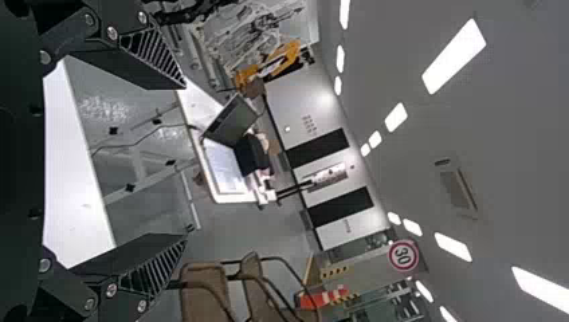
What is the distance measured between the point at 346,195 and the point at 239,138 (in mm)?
9128

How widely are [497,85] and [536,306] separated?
2576 mm

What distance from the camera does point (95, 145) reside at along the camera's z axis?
130.8 cm

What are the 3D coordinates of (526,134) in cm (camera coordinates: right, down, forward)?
(195.5, -20.4, 237.5)

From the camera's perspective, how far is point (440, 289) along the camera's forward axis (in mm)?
6897

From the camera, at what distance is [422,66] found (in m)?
3.674

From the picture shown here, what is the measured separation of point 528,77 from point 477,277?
3.587 meters

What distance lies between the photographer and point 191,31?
4.266 m

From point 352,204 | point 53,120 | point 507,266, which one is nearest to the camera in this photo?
point 53,120

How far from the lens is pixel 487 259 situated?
12.869 ft

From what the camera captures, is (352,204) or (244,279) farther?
(352,204)

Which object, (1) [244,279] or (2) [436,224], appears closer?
(1) [244,279]

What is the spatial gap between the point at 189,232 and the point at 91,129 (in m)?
0.992

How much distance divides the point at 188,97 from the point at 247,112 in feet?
0.861

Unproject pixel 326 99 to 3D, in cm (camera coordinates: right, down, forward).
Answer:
(123.6, -196.1, 957.3)

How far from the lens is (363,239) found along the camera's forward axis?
10.216 meters

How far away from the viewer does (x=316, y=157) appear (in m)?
9.970

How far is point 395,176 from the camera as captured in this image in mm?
7073

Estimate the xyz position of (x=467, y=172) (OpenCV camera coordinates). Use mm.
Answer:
(2199, 158, 3564)

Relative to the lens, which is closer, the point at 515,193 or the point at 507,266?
the point at 515,193

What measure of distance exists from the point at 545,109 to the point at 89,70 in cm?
319.3

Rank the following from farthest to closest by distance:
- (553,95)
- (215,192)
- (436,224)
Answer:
(436,224)
(553,95)
(215,192)

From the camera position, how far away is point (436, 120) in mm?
3846
